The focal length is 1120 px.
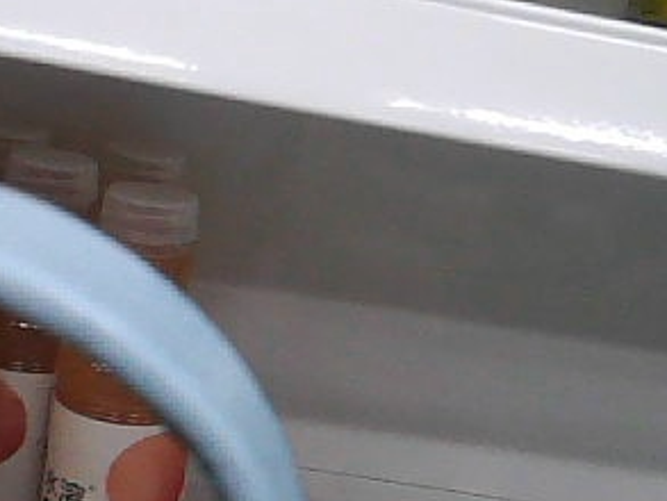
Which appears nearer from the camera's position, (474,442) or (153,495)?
(153,495)

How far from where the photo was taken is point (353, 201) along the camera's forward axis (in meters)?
0.621

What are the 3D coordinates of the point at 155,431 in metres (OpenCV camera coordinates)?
(-0.075, 0.077, 0.472)

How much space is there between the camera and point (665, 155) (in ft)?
0.818

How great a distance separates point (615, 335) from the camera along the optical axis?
64.4cm

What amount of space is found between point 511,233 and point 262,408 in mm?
535

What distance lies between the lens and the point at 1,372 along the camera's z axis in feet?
1.634

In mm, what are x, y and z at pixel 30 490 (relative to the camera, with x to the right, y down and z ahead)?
(-140, 112, 518)

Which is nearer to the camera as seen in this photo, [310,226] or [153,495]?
[153,495]

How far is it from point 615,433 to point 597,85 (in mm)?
451

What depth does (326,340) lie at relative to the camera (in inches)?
25.13

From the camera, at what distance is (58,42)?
0.778 ft

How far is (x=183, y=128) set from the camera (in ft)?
1.999

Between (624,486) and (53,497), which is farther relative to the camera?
(624,486)

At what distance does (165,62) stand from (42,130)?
0.374 meters

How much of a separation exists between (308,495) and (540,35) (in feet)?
1.502

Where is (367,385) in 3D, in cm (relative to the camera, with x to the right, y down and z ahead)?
(2.0, 7.9, 64.5)

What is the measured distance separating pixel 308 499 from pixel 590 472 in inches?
6.68

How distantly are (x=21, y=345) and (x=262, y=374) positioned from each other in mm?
175

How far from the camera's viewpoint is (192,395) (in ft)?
0.307

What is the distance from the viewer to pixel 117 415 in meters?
0.467
